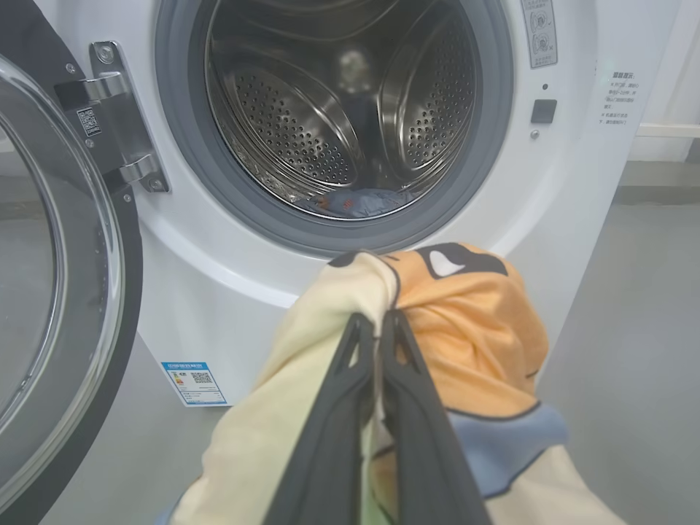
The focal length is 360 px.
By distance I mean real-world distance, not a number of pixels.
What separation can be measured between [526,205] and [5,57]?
1.432 feet

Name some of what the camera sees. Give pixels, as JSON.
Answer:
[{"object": "steel drum", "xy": [285, 116]}]

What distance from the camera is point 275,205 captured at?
445 mm

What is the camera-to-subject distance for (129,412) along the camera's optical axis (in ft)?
1.985

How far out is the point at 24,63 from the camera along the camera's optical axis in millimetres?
242

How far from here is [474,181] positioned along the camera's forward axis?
0.362 meters

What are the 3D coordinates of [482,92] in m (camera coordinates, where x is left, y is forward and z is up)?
(-0.122, 0.316, 0.158)

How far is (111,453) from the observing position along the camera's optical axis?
55.1cm

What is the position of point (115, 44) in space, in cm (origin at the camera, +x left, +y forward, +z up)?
(19.5, 30.2, 18.2)

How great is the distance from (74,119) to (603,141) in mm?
450

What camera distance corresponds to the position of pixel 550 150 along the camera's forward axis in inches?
13.18

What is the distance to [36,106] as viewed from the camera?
24.9 cm

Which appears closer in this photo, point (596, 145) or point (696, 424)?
point (596, 145)

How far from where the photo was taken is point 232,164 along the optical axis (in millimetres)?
426

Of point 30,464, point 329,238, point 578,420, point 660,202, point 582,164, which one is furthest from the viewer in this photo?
point 660,202

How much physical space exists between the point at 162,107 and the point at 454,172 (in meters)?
0.288

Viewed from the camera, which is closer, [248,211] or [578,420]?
[248,211]

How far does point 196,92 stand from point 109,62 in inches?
2.74
